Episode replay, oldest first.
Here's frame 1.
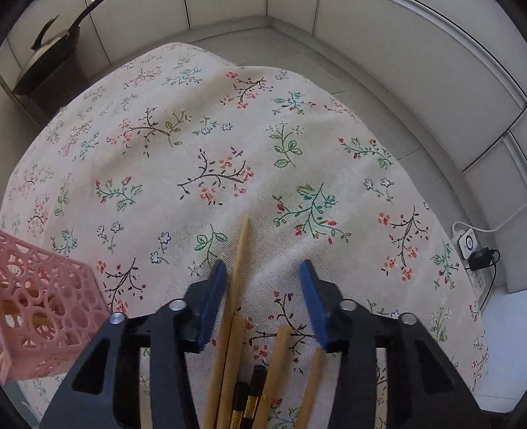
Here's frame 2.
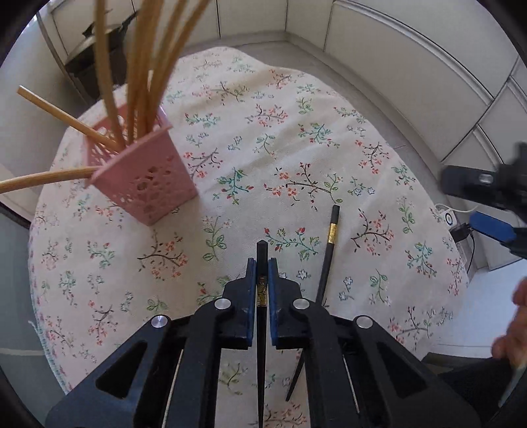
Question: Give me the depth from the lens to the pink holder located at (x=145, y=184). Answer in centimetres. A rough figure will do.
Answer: 14

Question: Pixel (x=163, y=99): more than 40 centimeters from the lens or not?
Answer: nope

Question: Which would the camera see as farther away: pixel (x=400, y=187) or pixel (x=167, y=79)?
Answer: pixel (x=400, y=187)

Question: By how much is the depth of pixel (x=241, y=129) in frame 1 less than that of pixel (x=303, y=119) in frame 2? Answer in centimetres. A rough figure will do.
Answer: 8

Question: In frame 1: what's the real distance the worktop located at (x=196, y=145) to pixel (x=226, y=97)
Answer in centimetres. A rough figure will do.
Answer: 6

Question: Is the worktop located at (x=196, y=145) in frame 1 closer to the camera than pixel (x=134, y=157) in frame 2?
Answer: nope

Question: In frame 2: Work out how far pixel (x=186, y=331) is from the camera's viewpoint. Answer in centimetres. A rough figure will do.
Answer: 6

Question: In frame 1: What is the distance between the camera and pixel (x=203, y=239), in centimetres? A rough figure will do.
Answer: 13

